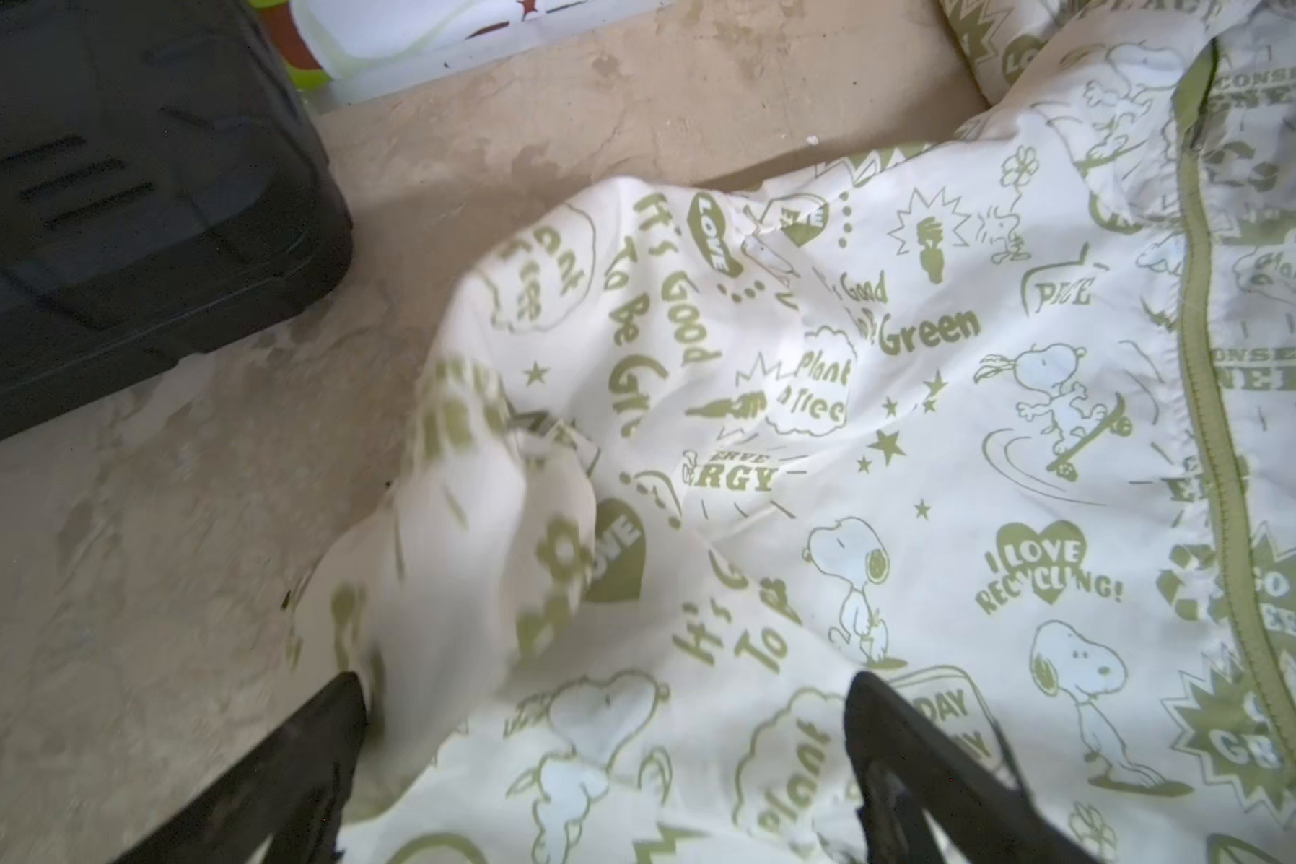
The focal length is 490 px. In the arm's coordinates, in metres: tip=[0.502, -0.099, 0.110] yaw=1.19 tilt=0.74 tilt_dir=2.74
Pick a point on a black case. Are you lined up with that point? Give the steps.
Black case: pixel (133, 224)
Spot straight below the gripper: (601, 669)
Error right in the picture: about -0.141 m
Error up in the picture: about 0.118 m
Picture right, in the arm's axes = (cos(yaw), sin(yaw)) = (cos(1.19), sin(1.19)) = (0.372, 0.928)
Picture up, in the arm's axes = (-sin(yaw), cos(yaw)) = (-0.928, 0.372)
Move = error right * picture right + error up * picture up = -0.141 * (0.372, 0.928) + 0.118 * (-0.928, 0.372) = (-0.162, -0.087) m
New position = tip + move = (0.502, -0.099) + (-0.162, -0.087) = (0.340, -0.186) m
Distance to move = sqrt((-0.162)^2 + (-0.087)^2) = 0.184 m
Lined up (within 0.02 m)? 0.184 >= 0.02, so no
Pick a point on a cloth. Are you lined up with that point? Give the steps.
Cloth: pixel (889, 413)
Spot straight below the gripper: (601, 669)
Error right in the picture: about 0.120 m
Error up in the picture: about 0.082 m
Picture right, in the arm's axes = (cos(yaw), sin(yaw)) = (cos(1.19), sin(1.19)) = (0.372, 0.928)
Picture up, in the arm's axes = (-sin(yaw), cos(yaw)) = (-0.928, 0.372)
Move = error right * picture right + error up * picture up = 0.120 * (0.372, 0.928) + 0.082 * (-0.928, 0.372) = (-0.031, 0.142) m
New position = tip + move = (0.502, -0.099) + (-0.031, 0.142) = (0.471, 0.043) m
Distance to move = sqrt((-0.031)^2 + 0.142^2) = 0.145 m
Lined up (within 0.02 m)? 0.145 >= 0.02, so no
